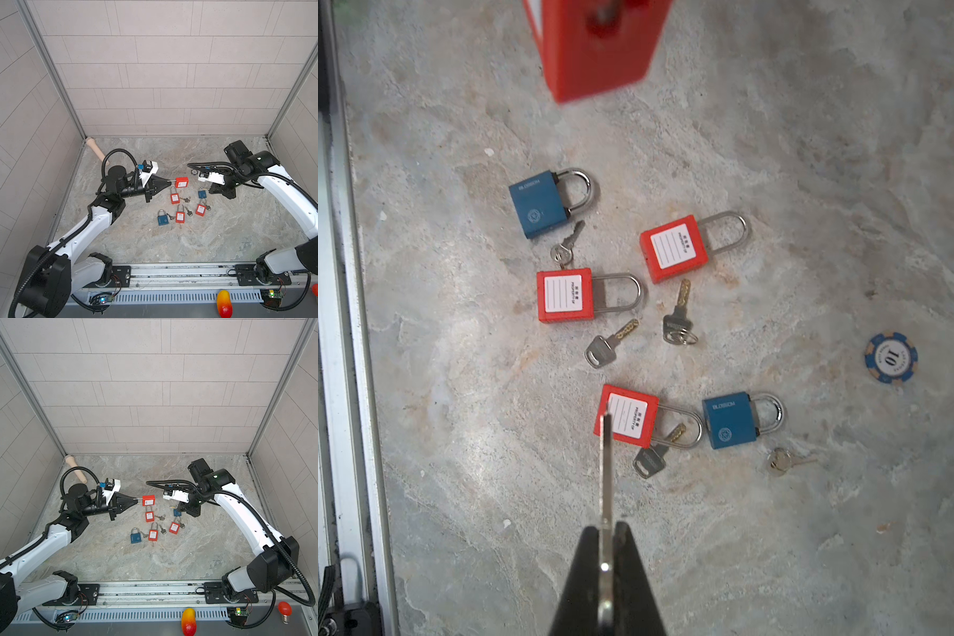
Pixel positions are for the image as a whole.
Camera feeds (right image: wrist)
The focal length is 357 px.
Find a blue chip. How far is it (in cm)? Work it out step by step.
Location: (891, 358)
Edge pixels: (864, 358), (917, 358)
Apparent span = 917 − 864 = 53 px
Real span ≈ 4.2 cm
Depth = focal length × real span ÷ apparent span = 357 × 4.2 ÷ 53 = 28.3 cm
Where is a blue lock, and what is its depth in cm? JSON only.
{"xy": [543, 203], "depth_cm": 30.2}
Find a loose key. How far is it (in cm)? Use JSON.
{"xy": [679, 317], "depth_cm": 30.3}
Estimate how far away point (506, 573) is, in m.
0.30
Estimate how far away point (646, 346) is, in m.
0.31
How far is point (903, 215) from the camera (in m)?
0.30
